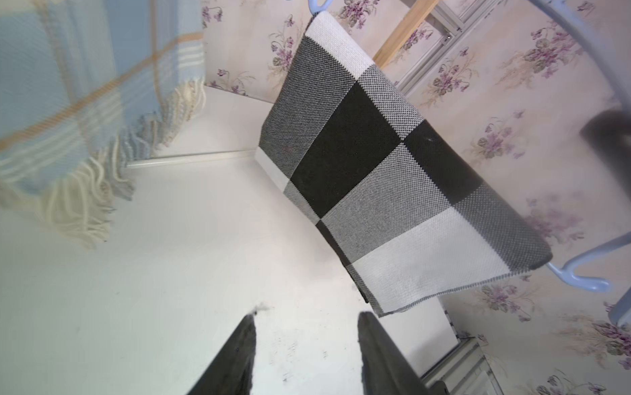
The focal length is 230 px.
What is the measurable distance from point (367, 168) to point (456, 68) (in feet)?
2.224

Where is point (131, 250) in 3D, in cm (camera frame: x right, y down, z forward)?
(-25.8, 6.9, 31.1)

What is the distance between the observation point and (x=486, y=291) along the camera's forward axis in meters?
0.643

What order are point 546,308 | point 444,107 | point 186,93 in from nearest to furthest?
point 186,93
point 546,308
point 444,107

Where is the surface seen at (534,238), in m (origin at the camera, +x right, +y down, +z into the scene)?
(0.180, 0.032, 0.191)

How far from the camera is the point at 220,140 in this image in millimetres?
488

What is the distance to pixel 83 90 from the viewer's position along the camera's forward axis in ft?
0.609

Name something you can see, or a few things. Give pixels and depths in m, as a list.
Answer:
- checked scarf (376, 163): 0.231 m

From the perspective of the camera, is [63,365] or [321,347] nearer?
[63,365]

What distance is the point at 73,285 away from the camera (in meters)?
0.265

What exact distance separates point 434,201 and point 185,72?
35.2 centimetres

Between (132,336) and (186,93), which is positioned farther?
(186,93)

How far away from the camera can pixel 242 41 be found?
0.523 m

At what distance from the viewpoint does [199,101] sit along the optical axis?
36.9 cm

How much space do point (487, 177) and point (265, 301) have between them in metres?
0.666

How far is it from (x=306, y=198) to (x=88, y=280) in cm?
28.8

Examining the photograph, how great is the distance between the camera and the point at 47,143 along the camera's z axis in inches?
7.06

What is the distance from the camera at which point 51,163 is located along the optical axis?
191 mm
